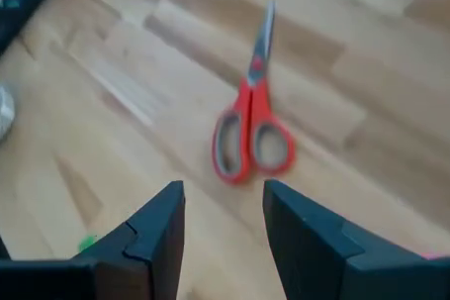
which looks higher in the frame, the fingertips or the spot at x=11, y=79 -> the spot at x=11, y=79
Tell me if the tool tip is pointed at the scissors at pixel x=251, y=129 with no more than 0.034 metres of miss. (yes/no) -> no
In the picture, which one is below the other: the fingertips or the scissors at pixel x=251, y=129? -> the fingertips
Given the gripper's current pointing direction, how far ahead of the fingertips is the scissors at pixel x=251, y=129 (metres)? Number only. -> 0.182
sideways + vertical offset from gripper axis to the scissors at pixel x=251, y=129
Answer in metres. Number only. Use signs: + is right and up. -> [0.038, -0.039]
